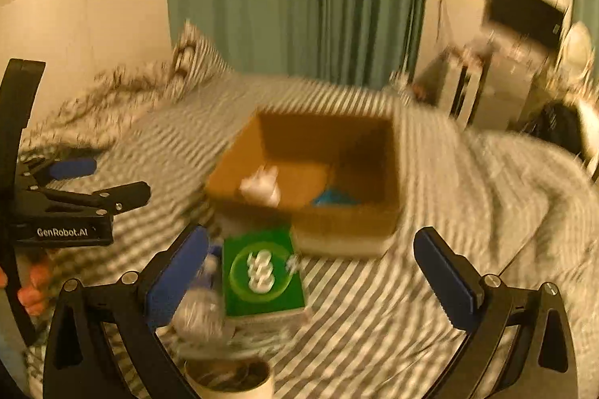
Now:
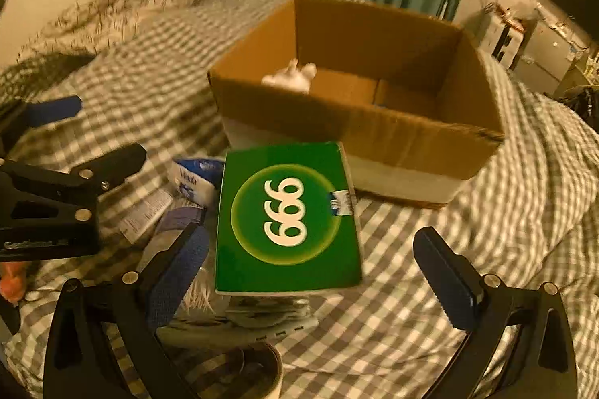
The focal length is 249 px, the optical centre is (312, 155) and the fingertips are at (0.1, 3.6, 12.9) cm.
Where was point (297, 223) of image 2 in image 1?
[268, 277]
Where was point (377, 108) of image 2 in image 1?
[307, 209]
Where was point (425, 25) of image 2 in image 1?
[358, 121]
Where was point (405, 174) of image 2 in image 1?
[340, 242]
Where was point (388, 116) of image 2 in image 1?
[314, 213]
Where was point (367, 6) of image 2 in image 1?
[313, 115]
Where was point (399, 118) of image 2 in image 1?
[321, 214]
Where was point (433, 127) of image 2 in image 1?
[345, 215]
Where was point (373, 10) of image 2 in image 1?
[318, 117]
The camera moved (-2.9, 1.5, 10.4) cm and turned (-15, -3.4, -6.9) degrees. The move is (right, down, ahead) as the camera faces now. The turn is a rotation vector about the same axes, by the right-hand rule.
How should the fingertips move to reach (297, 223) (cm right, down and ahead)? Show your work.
Same point in image 1: (268, 277)
Lens distortion: too large to triangulate
Depth by eye ≈ 12.6 cm
Right of the camera ≈ -0.7 cm
Down from the camera ≈ 3.6 cm
From the fingertips = (right, down, depth) - fingertips = (-0.7, 3.6, 12.6) - (0.1, 3.6, 12.9) = (-0.8, 0.0, -0.3) cm
Would the fingertips close on that exact spot? yes
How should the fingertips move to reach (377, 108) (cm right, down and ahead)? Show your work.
Same point in image 1: (307, 209)
Lens distortion: small
With the camera's turn undone = (307, 209) rotated by (15, 3.4, 6.9) degrees = (319, 143)
Parallax in x = 319 - 377 = -58 px
Pixels from centre = 319 - 312 = 7 px
Depth = (focal length · move right - pixels from centre · move ahead) / parallax = (249 · (-2.9) - 7 · 10.4) / (-58) = (-722.1 - 72.8) / (-58) = -794.9 / (-58) = 13.7 cm
Right of the camera = (x - centre x) · depth / focal length = (377 - 312) · 13.7 / 249 = 3.6 cm
Down from the camera = (y - centre y) · depth / focal length = (108 - 155) · 13.7 / 249 = -2.6 cm
From the fingertips = (right, down, depth) - fingertips = (3.6, -2.6, 13.7) - (0.1, 3.6, 12.9) = (3.5, -6.2, 0.8) cm
Would the fingertips close on that exact spot? no
